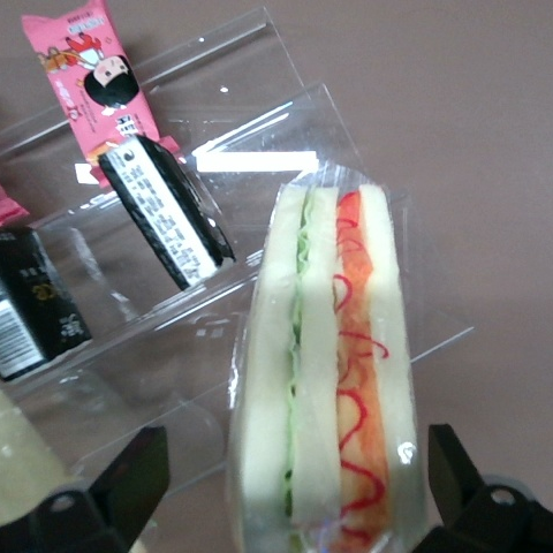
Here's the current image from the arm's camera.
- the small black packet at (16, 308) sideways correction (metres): 0.136 left
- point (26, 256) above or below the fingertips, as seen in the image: above
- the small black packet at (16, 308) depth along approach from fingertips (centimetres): 5.2
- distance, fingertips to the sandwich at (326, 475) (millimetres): 38
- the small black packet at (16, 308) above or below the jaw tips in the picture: above
